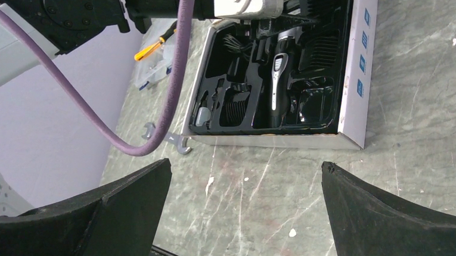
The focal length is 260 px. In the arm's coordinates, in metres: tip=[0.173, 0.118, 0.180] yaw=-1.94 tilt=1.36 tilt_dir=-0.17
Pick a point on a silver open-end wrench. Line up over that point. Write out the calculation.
Silver open-end wrench: at (182, 144)
Spot straight below the gripper: (359, 201)
Offset right in the picture: about -0.326 m
Offset up in the picture: about 0.141 m
Picture right, in the arm's axes = (cos(yaw), sin(yaw)) = (cos(-1.94), sin(-1.94)) = (-0.361, -0.933)
Picture up, in the arm's axes = (-sin(yaw), cos(yaw)) = (0.933, -0.361)
Move = offset right * picture right + offset up * picture up = -0.326 * (-0.361, -0.933) + 0.141 * (0.933, -0.361) = (0.249, 0.253) m
Target = tip + move = (0.173, 0.118) + (0.249, 0.253) = (0.422, 0.371) m
Length of the move = sqrt(0.249^2 + 0.253^2) = 0.355 m
Lined up before moving (within 0.02 m)? 0.355 >= 0.02, so no
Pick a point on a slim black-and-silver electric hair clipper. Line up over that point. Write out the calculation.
Slim black-and-silver electric hair clipper: at (276, 81)
Spot straight below the gripper: (359, 201)
Offset right in the picture: about -0.061 m
Offset up in the picture: about 0.148 m
Picture right, in the arm's axes = (cos(yaw), sin(yaw)) = (cos(-1.94), sin(-1.94)) = (-0.361, -0.933)
Picture up, in the arm's axes = (-sin(yaw), cos(yaw)) = (0.933, -0.361)
Move = offset right * picture right + offset up * picture up = -0.061 * (-0.361, -0.933) + 0.148 * (0.933, -0.361) = (0.160, 0.003) m
Target = tip + move = (0.173, 0.118) + (0.160, 0.003) = (0.333, 0.121) m
Length of the move = sqrt(0.160^2 + 0.003^2) = 0.160 m
Lined up before moving (within 0.02 m)? 0.160 >= 0.02, so no
